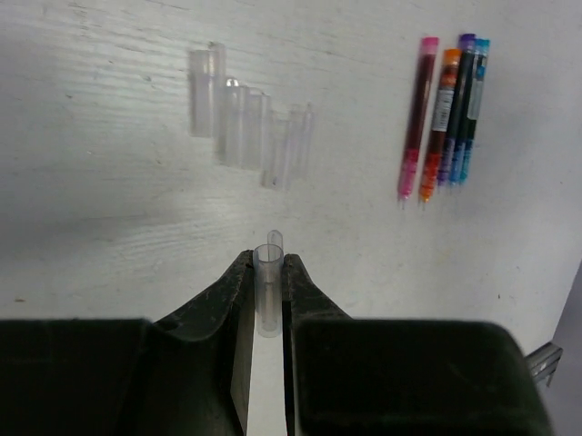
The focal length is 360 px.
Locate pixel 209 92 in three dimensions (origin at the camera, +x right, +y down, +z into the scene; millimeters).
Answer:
(-37, -64, 176)

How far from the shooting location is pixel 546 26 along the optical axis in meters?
0.32

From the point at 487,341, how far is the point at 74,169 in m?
0.17

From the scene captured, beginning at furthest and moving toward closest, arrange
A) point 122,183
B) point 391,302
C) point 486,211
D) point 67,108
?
point 486,211
point 391,302
point 122,183
point 67,108

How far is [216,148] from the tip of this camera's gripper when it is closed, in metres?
0.07

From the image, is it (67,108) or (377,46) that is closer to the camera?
(67,108)

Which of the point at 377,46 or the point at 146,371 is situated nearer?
the point at 146,371

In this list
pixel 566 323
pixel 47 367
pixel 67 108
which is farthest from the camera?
pixel 566 323

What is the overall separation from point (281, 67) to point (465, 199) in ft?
0.77

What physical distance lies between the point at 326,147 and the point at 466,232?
0.694 feet

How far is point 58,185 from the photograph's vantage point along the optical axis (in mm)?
153

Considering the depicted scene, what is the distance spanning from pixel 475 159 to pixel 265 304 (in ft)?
0.92

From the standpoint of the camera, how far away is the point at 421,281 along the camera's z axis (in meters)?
0.34

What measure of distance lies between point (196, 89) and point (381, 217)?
170 mm

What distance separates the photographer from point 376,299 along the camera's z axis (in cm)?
30.8

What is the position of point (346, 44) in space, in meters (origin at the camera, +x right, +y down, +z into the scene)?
(0.037, -0.105, 0.210)

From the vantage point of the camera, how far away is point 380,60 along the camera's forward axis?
0.23 meters

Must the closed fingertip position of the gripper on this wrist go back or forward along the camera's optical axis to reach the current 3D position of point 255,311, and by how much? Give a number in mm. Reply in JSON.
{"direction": "back", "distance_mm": 20}

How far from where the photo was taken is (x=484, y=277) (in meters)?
0.41

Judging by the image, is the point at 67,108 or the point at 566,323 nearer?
the point at 67,108

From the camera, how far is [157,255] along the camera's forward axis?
0.19 meters

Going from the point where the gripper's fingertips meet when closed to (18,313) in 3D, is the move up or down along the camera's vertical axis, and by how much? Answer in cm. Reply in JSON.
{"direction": "down", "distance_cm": 2.5}

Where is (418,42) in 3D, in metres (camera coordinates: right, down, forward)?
(0.092, -0.123, 0.242)

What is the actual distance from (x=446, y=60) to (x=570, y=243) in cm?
45.9

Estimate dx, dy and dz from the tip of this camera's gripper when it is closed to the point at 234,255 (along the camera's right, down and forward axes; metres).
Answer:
(-0.025, 0.004, 0.064)

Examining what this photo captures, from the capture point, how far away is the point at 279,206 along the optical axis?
0.725ft

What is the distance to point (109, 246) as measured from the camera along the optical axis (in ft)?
0.56
